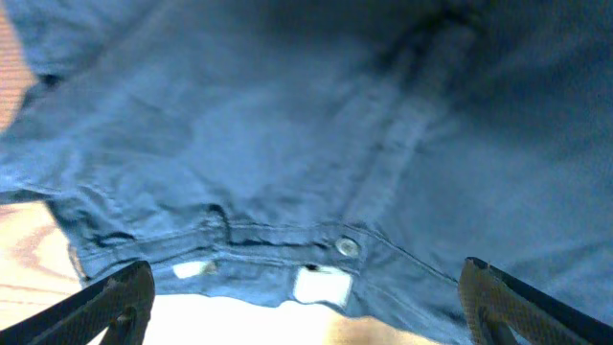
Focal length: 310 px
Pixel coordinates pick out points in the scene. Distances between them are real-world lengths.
Pixel (594, 200) is how far from pixel (26, 57)? A rough figure will do. Write numbers in words.
three hundred eighty-two millimetres
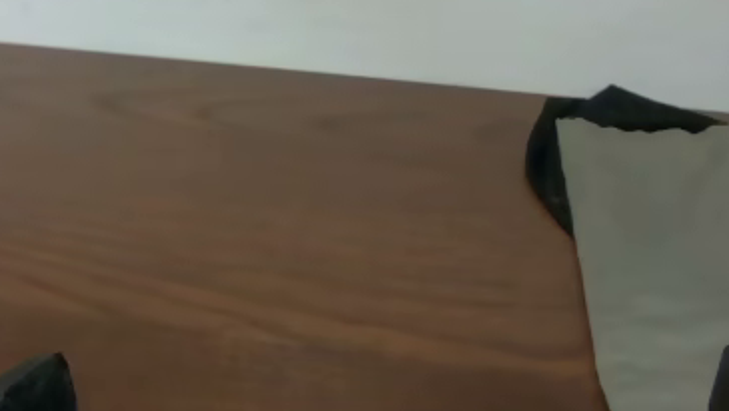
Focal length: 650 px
Pixel (0, 244) is how far from pixel (444, 122)? A rough figure will do. Write numbers in words.
three hundred thirty-one millimetres
